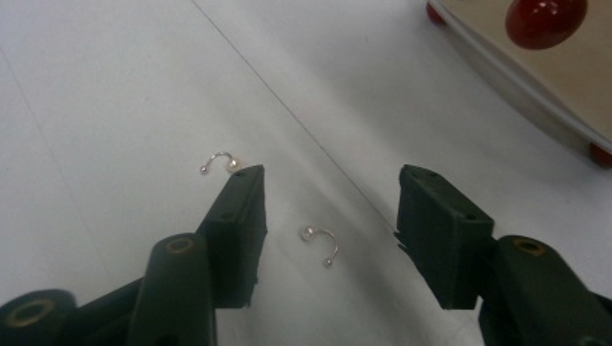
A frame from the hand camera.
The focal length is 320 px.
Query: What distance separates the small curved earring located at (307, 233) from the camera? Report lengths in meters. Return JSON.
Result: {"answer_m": 0.118}
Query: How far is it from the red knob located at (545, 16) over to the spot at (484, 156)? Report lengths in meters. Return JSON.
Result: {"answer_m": 0.059}
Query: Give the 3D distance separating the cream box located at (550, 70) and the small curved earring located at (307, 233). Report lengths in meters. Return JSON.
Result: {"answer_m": 0.108}
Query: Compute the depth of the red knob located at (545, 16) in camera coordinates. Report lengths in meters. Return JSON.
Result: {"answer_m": 0.082}
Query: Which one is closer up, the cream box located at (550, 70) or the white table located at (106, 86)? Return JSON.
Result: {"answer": "cream box"}
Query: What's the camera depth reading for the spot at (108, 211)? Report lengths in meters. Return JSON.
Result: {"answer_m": 0.122}
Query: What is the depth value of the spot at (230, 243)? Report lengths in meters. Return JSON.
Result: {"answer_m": 0.069}
